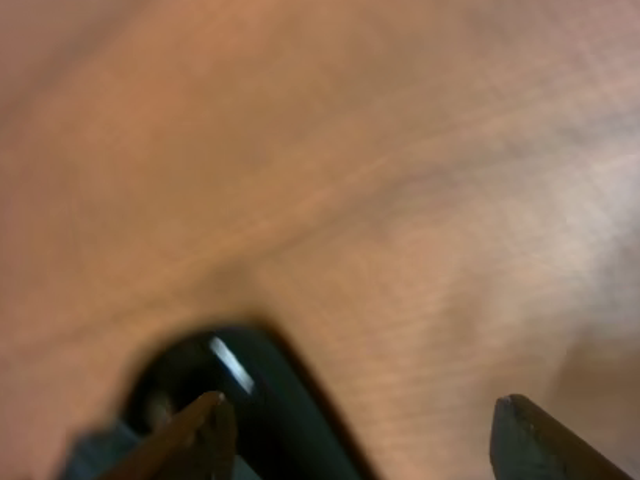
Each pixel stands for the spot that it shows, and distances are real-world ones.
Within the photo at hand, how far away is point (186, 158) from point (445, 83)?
132mm

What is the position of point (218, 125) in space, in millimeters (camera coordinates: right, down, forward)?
(-46, -52, 237)

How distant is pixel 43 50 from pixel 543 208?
30.1cm

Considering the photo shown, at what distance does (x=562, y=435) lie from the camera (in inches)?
2.79

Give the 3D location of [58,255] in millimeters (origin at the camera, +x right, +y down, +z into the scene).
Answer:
(-152, 9, 309)

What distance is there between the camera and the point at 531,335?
0.499ft

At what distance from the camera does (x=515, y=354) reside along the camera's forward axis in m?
0.155

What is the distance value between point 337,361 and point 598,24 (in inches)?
5.65

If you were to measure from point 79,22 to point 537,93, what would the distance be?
0.857ft

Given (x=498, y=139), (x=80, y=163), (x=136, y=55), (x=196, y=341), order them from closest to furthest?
(x=498, y=139)
(x=196, y=341)
(x=136, y=55)
(x=80, y=163)

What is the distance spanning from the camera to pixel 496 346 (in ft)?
0.518

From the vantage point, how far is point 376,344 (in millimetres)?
183

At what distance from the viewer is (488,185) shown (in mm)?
162

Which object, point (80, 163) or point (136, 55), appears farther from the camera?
point (80, 163)

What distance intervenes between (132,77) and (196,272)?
4.56 inches

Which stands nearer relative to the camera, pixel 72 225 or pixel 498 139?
pixel 498 139

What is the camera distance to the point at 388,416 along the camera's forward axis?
17.9 cm

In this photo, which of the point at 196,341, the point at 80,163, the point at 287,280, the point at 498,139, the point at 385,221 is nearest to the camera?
the point at 498,139

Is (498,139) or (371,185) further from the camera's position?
(371,185)

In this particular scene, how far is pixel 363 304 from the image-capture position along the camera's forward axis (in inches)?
7.37

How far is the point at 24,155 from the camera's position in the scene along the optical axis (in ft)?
1.114

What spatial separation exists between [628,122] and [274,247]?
0.446 feet

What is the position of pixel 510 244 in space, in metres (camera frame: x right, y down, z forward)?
(0.061, 0.002, 0.157)
